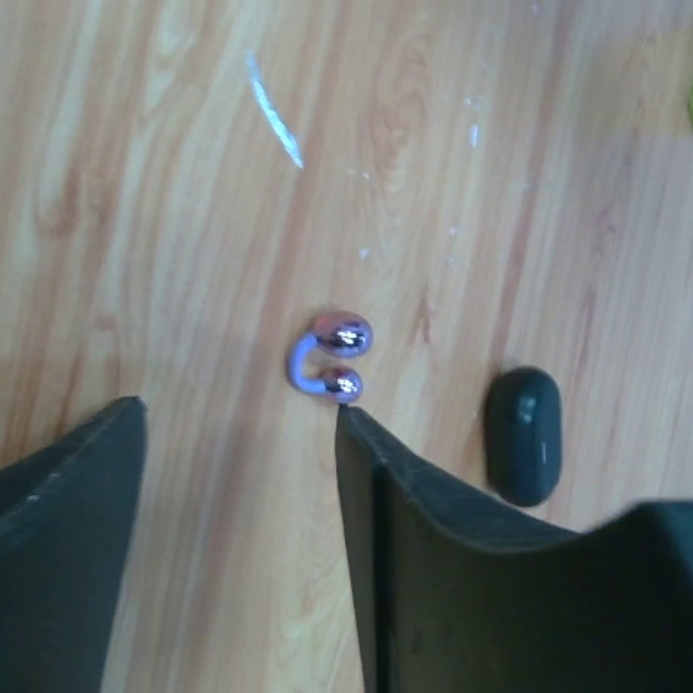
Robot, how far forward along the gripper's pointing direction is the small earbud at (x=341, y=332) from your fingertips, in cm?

4.7 cm

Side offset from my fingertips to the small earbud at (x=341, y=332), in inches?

1.2 in to the right

